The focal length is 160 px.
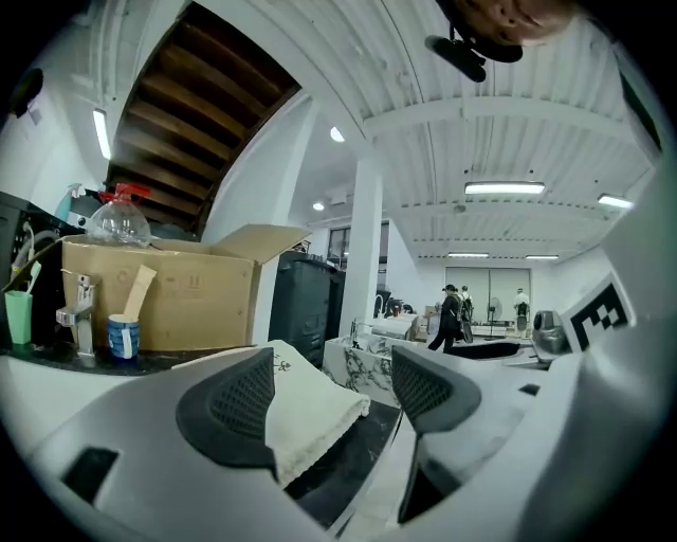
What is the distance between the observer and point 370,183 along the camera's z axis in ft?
5.07

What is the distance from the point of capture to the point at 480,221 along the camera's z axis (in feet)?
8.69

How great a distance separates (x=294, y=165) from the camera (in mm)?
897

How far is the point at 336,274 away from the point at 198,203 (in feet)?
6.31

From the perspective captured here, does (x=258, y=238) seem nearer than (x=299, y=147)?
Yes

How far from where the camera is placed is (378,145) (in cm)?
165.1

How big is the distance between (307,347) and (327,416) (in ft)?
3.19

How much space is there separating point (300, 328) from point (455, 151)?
256.1 centimetres

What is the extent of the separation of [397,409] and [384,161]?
2.40 metres

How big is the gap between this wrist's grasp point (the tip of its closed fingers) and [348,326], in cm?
132.2

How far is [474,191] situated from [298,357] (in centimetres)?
259.6

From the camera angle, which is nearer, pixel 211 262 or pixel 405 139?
pixel 211 262

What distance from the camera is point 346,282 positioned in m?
1.46

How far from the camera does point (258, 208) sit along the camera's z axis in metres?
0.92

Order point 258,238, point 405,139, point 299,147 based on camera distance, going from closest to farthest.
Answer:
point 258,238 < point 299,147 < point 405,139

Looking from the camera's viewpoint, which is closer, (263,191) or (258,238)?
(258,238)

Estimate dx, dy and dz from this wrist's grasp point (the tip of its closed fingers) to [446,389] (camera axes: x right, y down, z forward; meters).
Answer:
(0.033, -0.010, -0.066)

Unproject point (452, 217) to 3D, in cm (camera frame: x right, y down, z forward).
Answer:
(240.0, -111.4, 283.1)

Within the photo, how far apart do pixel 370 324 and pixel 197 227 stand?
245.7 centimetres

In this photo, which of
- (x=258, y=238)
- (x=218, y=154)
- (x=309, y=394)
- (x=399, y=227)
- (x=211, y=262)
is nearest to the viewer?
(x=309, y=394)

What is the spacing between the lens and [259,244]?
606mm

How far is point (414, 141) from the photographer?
1.50m

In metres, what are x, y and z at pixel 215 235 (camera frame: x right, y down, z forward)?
(-1.241, -0.362, 1.387)

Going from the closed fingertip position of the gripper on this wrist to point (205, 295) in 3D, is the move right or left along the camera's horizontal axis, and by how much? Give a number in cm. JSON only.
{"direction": "left", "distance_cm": 35.8}

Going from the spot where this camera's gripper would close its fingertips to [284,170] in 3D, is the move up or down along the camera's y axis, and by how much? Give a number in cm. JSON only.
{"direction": "up", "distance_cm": 66.5}

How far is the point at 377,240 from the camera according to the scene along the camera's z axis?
1.50 m

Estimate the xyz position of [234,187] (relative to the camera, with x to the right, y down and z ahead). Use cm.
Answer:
(-107.6, -87.2, 140.2)
